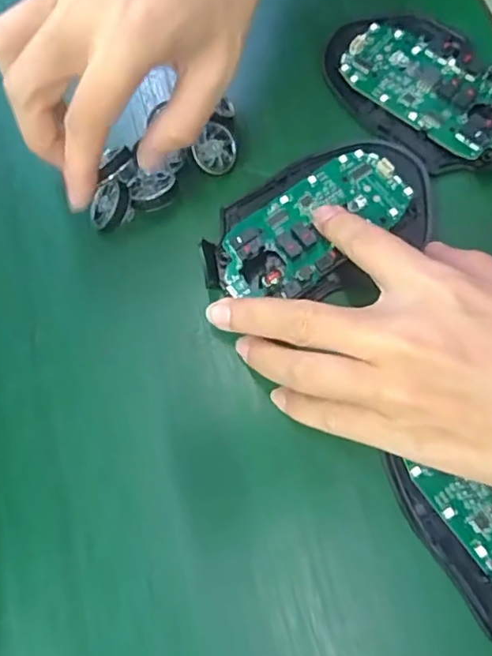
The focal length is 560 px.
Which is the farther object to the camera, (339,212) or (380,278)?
(339,212)

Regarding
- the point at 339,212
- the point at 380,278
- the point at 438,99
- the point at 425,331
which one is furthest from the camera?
the point at 438,99

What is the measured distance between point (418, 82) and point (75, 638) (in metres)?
0.31

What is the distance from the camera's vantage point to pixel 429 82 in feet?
0.94

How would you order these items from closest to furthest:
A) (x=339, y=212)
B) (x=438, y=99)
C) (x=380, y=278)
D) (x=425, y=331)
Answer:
(x=425, y=331), (x=380, y=278), (x=339, y=212), (x=438, y=99)

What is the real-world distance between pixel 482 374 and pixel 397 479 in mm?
75

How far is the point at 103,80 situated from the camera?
20.4 cm

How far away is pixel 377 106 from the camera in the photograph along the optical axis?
0.938 ft

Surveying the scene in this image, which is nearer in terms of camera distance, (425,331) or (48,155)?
(425,331)

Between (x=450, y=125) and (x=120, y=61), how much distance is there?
16.7 centimetres

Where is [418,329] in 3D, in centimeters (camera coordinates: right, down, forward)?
(5.9, 0.0, 19.6)

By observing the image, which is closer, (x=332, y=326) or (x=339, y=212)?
(x=332, y=326)

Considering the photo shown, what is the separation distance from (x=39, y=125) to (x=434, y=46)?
0.679 ft

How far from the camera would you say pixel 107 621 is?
0.830 feet

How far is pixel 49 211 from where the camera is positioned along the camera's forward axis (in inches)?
11.42

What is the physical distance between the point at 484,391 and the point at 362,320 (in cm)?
4.6

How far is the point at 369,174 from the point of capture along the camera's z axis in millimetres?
273

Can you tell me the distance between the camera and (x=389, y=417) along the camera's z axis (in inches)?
8.14

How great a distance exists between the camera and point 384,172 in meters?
0.27

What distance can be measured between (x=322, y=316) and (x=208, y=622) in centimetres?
15.5

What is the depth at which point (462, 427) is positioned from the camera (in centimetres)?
19.2

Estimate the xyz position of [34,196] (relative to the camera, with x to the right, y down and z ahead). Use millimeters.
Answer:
(-114, -71, 292)

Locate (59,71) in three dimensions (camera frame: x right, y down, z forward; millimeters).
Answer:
(-73, -101, 210)
